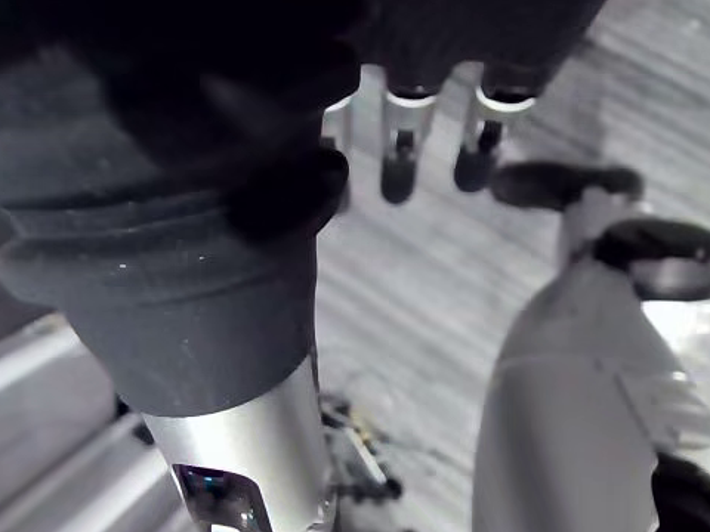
Input: Is the point at (437,280) or the point at (627,183) the nearer one?
Options: the point at (627,183) | the point at (437,280)
Output: the point at (627,183)
Input: Please identify which of the point at (568,424) and the point at (550,167) is nearest the camera.
Options: the point at (568,424) | the point at (550,167)
Output: the point at (568,424)
Input: distance camera the point at (343,383)
Options: 65.2 cm | 103.6 cm | 164.4 cm | 261.0 cm
Output: 103.6 cm
Input: From this vantage point, how far off is the point at (394,481)?
Options: 337.8 cm | 578.4 cm | 115.3 cm | 197.3 cm
Output: 115.3 cm
Input: I'm checking: the point at (398,473) further than 200 cm from the camera?
Options: No | Yes
Output: No
Input: Estimate how far the point at (568,424) lies from the point at (398,473) in the physical scene.
Options: 101.9 cm | 67.6 cm
Output: 101.9 cm
